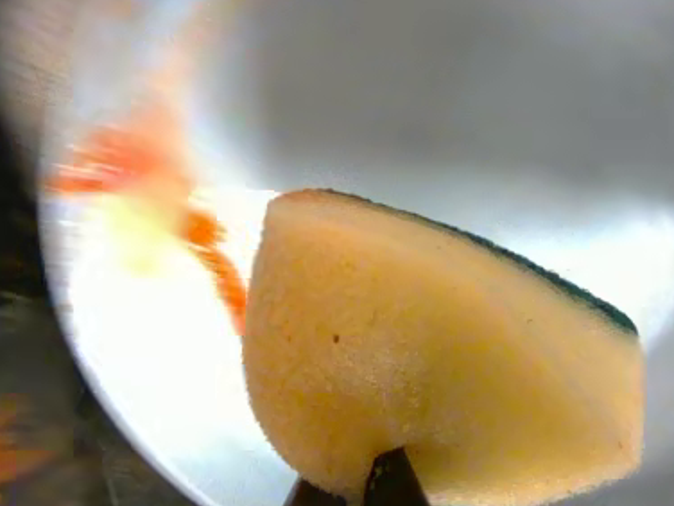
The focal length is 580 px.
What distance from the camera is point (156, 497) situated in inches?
6.54

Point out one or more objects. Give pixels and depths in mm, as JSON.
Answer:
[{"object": "yellow sponge", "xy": [441, 381], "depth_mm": 80}, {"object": "dirty plate", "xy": [540, 95], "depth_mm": 133}]

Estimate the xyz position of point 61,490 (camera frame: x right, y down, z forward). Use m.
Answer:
(-0.071, 0.061, 0.151)

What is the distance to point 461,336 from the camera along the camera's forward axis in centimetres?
7.9

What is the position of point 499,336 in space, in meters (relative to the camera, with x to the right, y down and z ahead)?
(0.022, 0.011, 0.079)

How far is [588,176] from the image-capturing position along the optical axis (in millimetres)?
143

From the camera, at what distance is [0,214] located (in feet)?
0.411

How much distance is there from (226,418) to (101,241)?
5.6cm

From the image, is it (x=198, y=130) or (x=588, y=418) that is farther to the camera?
(x=198, y=130)

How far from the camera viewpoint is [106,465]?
155 mm

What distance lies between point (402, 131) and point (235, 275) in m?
0.052

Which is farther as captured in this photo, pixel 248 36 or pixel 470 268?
pixel 248 36

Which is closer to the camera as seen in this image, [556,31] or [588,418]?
[588,418]

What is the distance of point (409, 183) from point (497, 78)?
0.031 metres

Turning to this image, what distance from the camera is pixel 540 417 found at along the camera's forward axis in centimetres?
7.9

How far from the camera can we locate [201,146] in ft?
0.424

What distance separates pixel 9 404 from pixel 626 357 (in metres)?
0.132

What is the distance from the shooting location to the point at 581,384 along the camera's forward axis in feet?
0.264
